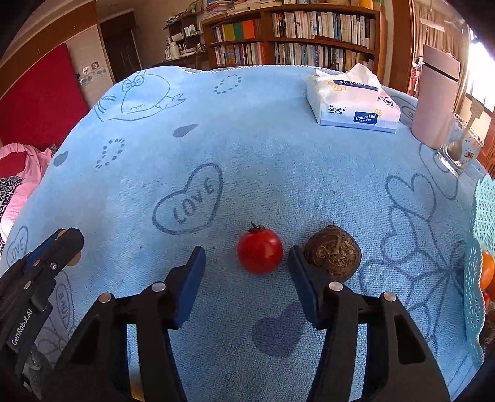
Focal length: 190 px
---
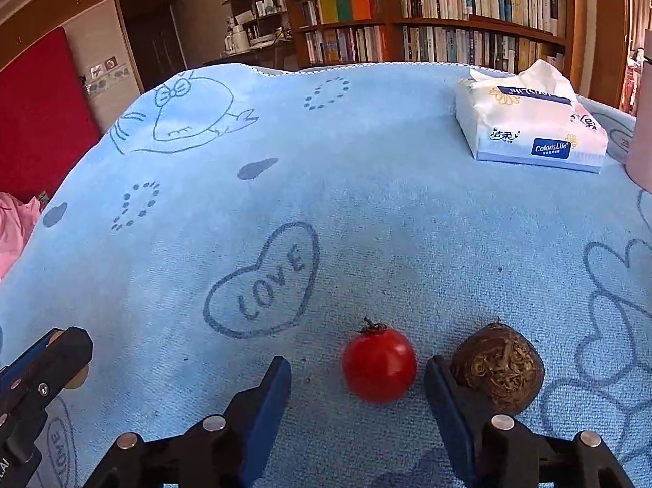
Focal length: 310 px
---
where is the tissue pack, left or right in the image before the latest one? right
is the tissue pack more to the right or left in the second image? right
